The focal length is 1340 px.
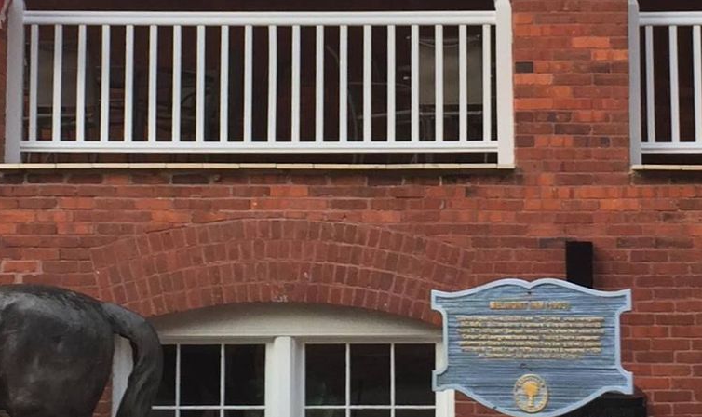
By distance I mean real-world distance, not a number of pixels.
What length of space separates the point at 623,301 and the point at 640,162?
219 centimetres

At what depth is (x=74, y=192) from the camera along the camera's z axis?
8.19 meters

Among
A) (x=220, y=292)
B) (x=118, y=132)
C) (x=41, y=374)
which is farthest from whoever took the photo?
(x=118, y=132)

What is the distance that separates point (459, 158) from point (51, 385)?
4.32 meters

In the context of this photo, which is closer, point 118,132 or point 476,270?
point 476,270

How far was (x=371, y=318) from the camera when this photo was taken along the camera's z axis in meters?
8.31

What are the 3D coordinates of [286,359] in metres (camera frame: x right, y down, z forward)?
(-0.40, 0.93, 8.26)

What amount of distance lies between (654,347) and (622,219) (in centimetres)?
80

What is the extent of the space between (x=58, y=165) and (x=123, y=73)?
1982 millimetres

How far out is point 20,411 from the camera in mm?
5994

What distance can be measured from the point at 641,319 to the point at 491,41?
214cm

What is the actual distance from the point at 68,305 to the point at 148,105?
2934mm

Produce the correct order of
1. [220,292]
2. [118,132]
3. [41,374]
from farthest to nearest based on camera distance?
[118,132] → [220,292] → [41,374]

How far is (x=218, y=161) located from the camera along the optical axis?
903 centimetres

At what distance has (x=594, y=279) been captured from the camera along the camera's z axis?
8.28m

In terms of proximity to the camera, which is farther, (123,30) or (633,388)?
(123,30)

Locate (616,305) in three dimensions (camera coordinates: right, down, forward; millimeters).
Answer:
(1278, 470, 6610)

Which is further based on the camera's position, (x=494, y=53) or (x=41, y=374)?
(x=494, y=53)

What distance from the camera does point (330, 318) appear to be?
829 centimetres

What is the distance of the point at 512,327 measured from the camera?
6619 mm

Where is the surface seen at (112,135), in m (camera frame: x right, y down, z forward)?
(-1.74, -0.53, 9.67)

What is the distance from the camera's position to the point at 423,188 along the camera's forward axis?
8293 millimetres

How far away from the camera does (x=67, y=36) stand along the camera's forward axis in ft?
32.9
